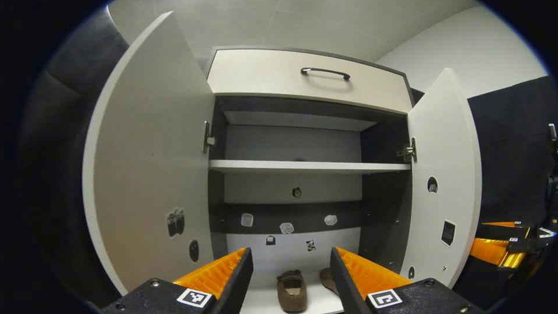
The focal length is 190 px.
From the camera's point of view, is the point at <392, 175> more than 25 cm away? yes
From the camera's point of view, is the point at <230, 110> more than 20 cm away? yes
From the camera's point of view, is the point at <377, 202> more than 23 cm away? yes
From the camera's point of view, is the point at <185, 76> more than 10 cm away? yes
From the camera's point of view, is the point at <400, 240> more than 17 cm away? yes
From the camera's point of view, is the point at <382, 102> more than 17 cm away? yes
